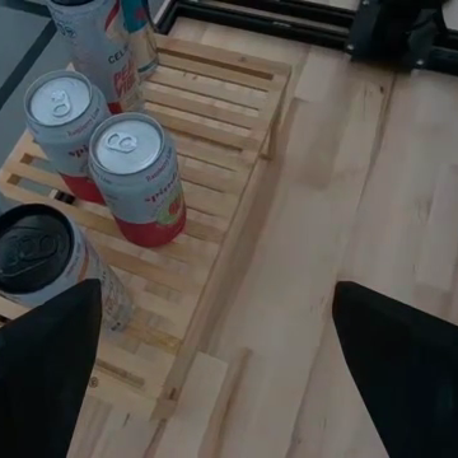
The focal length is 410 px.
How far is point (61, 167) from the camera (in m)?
0.349
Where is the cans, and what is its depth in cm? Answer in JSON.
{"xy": [139, 178], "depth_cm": 28.5}
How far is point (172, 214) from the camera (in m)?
0.344
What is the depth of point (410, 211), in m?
0.559
